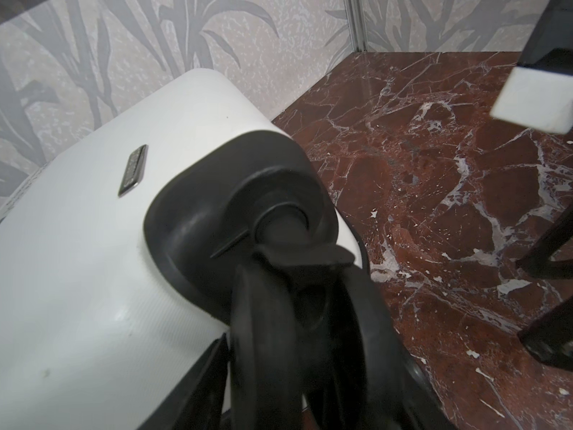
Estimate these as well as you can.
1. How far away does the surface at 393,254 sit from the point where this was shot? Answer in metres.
Depth: 0.286 metres.
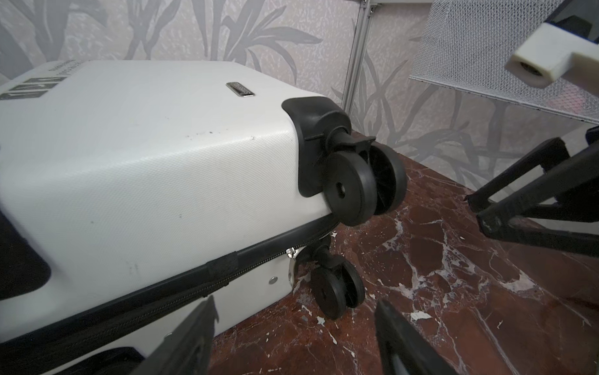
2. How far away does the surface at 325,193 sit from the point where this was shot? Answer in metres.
Depth: 0.199 metres.
